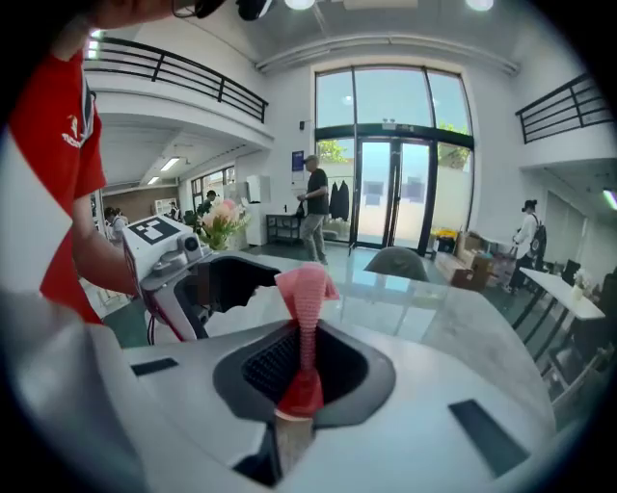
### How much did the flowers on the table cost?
I can't tell their price from a photo.

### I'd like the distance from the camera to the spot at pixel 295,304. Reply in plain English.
From the viewpoint of this photo, the spot at pixel 295,304 is 0.10 m away.

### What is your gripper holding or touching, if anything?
A pinkish-red textured item with a flared top appears to be at the gripper's jaws.

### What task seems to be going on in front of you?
It looks like someone is using hand-held grippers to handle flowers or bouquet items at a table, though the exact goal isn't clear.

